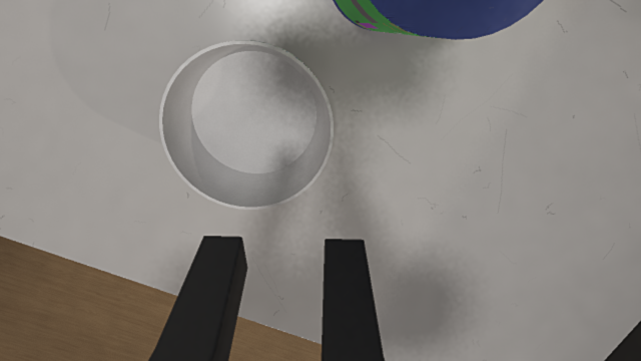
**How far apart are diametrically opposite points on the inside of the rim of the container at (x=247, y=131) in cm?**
9.2

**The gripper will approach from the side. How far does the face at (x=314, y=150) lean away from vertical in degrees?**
11

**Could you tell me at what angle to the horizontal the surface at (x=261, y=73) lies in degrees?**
0

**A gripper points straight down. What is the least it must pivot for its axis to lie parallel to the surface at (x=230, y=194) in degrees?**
4

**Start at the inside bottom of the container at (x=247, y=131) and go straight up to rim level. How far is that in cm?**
4.1

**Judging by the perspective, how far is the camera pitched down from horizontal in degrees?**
68

